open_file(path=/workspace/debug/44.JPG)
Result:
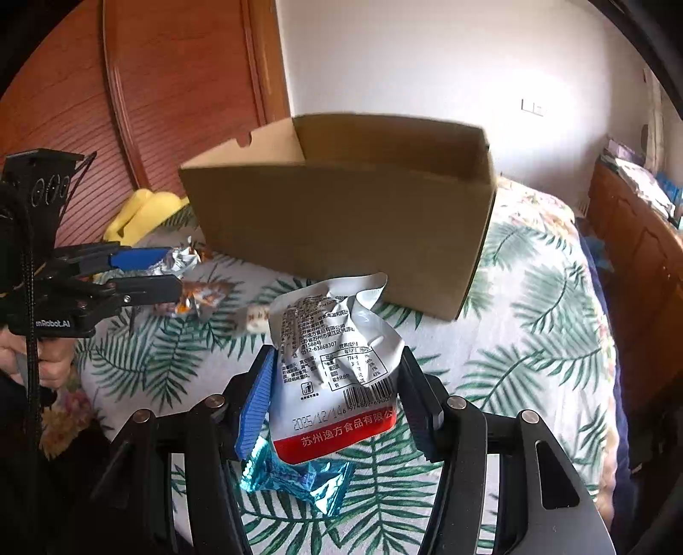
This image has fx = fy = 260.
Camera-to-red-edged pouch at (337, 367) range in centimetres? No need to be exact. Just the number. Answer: 10
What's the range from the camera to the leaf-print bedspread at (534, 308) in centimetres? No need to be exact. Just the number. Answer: 20
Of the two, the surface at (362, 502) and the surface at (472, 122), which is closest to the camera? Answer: surface at (362, 502)
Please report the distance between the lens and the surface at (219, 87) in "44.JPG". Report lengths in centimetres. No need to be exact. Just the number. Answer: 81
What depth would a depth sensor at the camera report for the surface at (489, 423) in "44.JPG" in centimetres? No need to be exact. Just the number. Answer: 6
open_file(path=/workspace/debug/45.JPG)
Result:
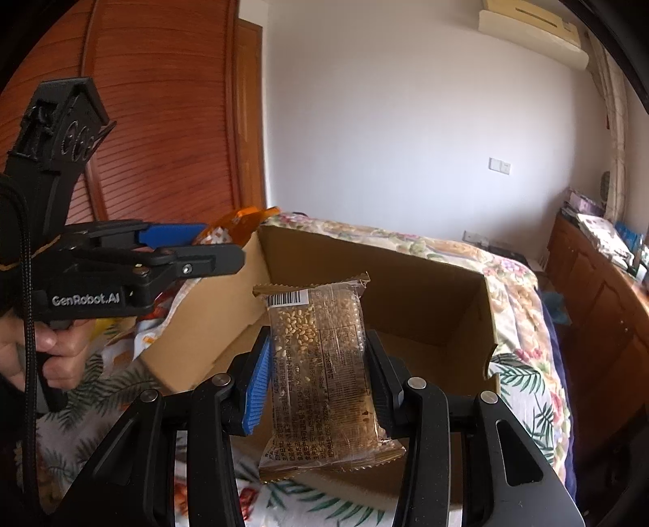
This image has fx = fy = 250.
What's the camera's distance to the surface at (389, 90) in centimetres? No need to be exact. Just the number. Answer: 140
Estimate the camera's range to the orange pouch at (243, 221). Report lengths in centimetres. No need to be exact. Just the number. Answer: 15
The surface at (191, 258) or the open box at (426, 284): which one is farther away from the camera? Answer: open box at (426, 284)
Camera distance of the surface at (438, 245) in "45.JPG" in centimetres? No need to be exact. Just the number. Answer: 110
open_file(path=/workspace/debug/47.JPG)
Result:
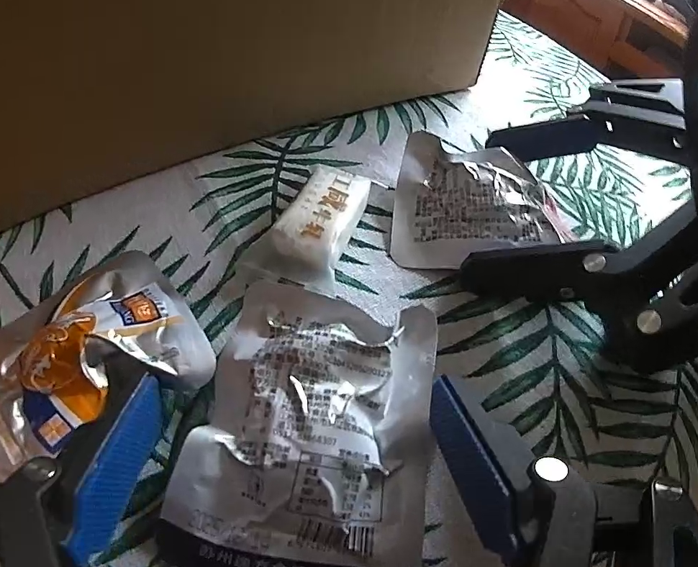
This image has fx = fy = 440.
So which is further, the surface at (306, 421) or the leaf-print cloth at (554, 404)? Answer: leaf-print cloth at (554, 404)
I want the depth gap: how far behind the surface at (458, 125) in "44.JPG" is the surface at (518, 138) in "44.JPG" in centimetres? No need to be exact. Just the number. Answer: 103
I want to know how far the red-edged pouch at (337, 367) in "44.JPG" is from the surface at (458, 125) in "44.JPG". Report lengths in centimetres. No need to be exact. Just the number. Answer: 34
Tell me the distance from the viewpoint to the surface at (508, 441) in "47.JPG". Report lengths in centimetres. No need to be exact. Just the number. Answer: 9
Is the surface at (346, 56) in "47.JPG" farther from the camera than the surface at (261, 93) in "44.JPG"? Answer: no
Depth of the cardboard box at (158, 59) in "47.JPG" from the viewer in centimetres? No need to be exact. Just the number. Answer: 13
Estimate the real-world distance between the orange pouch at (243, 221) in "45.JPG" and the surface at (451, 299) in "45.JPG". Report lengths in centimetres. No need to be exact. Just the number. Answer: 24
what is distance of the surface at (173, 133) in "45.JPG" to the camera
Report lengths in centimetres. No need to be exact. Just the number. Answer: 75
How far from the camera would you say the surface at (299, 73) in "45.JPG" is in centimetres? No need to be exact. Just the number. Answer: 157
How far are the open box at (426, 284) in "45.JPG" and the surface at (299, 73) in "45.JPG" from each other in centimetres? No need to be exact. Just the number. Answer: 208
